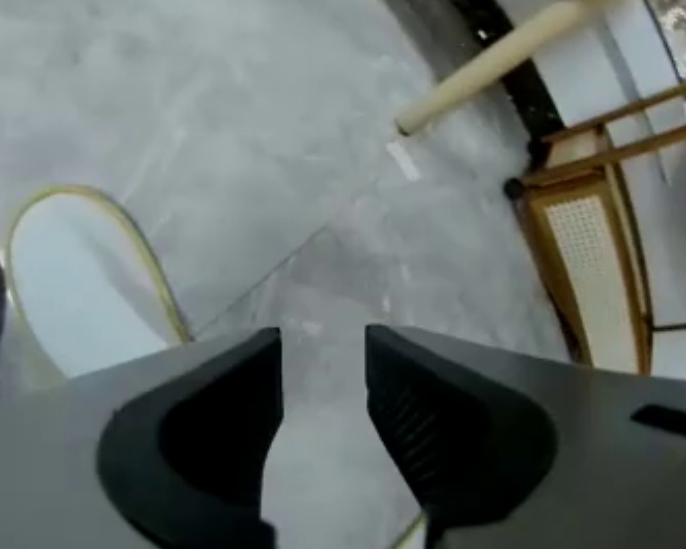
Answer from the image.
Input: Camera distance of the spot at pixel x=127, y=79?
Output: Looks like 21.5 centimetres.
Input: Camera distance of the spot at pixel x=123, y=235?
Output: Looks like 22.9 centimetres.
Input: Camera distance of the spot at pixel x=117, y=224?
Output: Looks like 22.6 centimetres.
